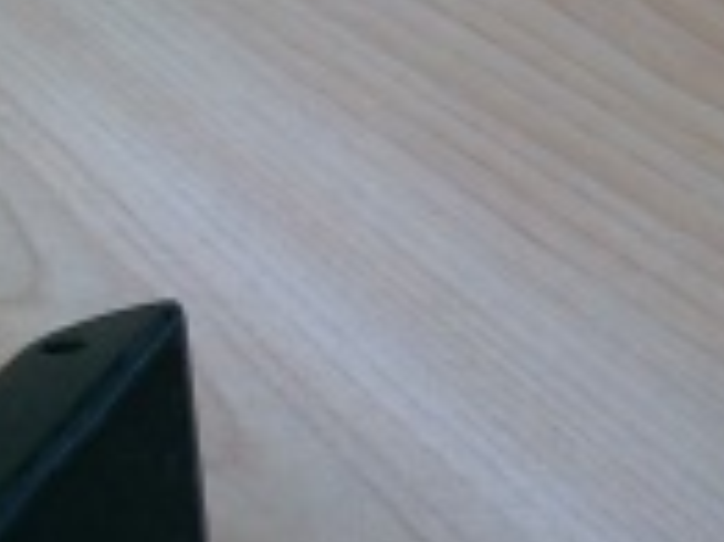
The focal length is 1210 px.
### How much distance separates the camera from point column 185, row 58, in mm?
Approximately 198 mm.

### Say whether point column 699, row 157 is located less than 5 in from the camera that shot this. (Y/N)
N.

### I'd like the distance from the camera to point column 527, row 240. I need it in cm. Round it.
That's 18 cm.

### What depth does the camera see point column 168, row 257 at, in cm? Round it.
Maybe 18 cm.

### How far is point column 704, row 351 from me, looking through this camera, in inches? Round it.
The depth is 7 in.

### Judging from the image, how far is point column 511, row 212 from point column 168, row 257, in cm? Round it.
About 5 cm.

